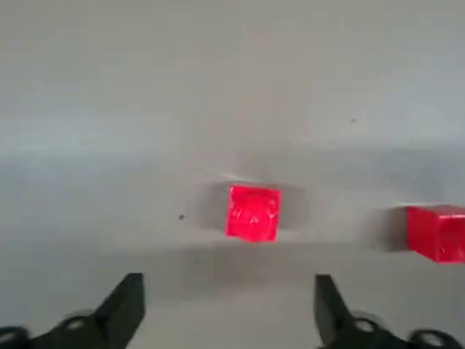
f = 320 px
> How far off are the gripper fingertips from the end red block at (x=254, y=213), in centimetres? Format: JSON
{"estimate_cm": 5.3}
